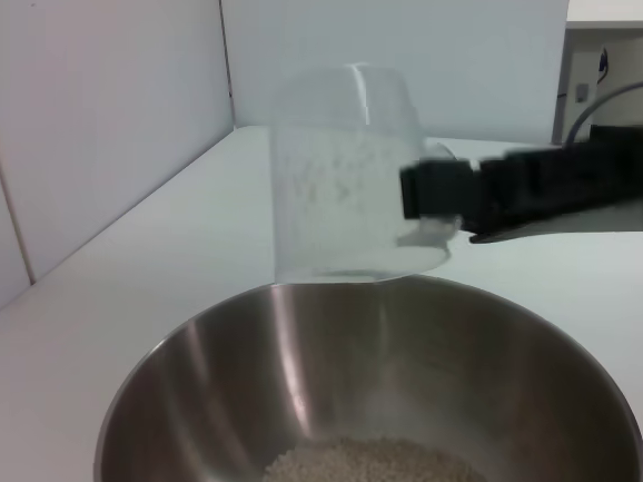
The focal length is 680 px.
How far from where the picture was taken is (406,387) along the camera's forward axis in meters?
0.393

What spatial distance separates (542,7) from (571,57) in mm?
1057

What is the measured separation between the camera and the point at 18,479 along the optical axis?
1.264 ft

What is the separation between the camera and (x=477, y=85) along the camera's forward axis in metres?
0.785

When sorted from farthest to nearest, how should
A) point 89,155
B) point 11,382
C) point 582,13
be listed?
point 582,13
point 89,155
point 11,382

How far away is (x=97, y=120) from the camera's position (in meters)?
0.621

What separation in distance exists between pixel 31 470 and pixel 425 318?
240 mm

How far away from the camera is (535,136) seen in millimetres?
794

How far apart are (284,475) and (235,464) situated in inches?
1.10

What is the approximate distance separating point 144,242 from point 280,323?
281 mm

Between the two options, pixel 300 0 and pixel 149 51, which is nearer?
pixel 149 51

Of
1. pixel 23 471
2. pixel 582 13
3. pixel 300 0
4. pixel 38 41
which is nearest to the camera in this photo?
pixel 23 471

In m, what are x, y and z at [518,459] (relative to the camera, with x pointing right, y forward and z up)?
(0.101, 0.351, -0.112)

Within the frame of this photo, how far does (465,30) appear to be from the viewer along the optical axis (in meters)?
0.760

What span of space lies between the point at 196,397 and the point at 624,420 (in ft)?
0.658

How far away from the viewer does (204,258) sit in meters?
0.591

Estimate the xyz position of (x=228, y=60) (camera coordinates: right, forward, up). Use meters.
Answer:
(-0.117, 0.856, 0.228)

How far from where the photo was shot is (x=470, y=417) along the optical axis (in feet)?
1.231

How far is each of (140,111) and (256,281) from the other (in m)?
0.244

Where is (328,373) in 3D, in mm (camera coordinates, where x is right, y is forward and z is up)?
(4, 395, -77)

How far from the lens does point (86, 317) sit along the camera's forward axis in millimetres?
522

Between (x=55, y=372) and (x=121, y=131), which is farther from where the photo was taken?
(x=121, y=131)

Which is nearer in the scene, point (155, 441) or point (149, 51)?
point (155, 441)
